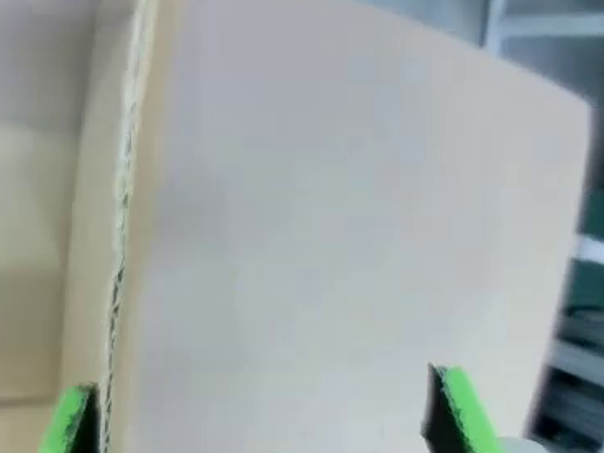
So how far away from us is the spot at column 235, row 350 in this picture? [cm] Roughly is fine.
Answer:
37 cm
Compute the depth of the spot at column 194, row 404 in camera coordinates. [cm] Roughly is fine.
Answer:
36 cm
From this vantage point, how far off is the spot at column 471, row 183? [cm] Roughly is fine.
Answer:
46 cm
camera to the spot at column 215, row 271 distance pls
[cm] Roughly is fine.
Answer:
35 cm
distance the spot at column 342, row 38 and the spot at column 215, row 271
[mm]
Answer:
168 mm
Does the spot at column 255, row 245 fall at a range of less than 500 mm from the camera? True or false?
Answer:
true
